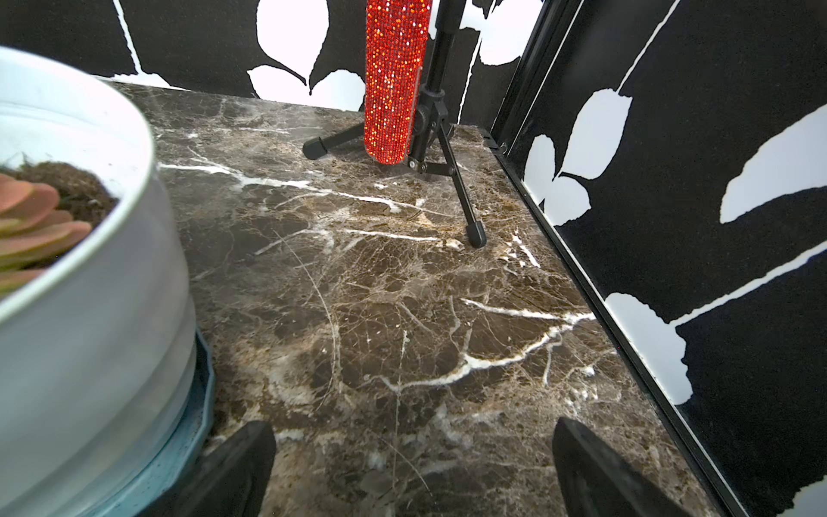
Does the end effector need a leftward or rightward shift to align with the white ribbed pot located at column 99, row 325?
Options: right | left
left

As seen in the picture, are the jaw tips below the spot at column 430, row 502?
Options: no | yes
no

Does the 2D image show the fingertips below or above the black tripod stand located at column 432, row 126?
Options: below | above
below

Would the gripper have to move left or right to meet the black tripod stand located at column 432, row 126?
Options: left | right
right

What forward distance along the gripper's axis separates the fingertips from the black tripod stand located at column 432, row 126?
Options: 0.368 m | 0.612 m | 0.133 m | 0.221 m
0.221 m

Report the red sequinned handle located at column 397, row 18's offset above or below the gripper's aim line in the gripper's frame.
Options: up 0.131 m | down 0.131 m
up 0.131 m

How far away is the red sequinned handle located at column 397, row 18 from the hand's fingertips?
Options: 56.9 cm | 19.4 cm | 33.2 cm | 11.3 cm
19.4 cm

